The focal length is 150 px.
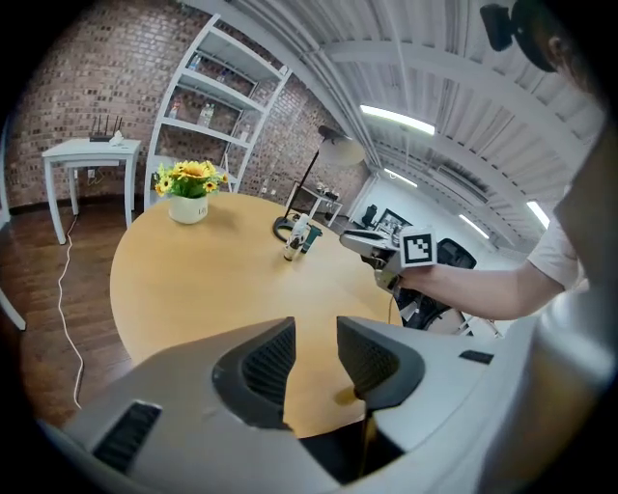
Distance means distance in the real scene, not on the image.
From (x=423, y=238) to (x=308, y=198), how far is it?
383.9cm

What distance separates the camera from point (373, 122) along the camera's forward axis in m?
2.622

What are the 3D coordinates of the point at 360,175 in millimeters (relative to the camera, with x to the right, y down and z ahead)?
(1915, -2662, 5290)

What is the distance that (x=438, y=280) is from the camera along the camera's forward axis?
23.0 centimetres

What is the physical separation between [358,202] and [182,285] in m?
6.305

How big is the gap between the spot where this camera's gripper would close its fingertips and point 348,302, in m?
0.356

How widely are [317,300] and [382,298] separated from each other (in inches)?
12.91

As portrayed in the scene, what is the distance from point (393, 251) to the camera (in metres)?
0.256

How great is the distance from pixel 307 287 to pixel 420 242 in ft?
0.986

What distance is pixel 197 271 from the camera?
265 mm

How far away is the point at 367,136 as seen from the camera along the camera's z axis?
3.040 meters

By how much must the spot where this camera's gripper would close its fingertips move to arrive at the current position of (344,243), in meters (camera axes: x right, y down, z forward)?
(0.063, -0.051, 0.205)

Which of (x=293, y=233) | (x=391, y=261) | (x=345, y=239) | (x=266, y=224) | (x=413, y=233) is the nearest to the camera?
(x=413, y=233)

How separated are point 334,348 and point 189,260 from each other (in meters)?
0.376

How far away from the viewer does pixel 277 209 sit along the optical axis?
0.839 m

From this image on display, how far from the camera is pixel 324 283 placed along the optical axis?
0.458 meters

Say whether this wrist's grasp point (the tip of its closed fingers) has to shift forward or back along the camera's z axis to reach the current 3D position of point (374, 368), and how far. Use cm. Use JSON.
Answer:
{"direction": "back", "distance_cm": 5.0}

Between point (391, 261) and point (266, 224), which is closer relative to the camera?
point (391, 261)

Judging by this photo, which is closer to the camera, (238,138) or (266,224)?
(266,224)

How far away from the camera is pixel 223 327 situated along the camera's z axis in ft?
0.680

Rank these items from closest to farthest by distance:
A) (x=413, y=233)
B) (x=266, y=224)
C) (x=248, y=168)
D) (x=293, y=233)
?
(x=413, y=233) < (x=293, y=233) < (x=266, y=224) < (x=248, y=168)

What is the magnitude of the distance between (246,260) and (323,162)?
3.681 metres

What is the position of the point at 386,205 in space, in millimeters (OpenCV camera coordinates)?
(2850, -1396, 5125)

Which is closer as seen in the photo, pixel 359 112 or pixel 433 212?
pixel 359 112

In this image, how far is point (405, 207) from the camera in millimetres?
4761

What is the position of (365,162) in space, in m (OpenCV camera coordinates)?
(2.011, -3.017, 4.908)

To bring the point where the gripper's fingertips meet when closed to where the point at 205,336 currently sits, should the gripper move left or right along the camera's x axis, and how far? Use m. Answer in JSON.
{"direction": "left", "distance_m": 0.179}
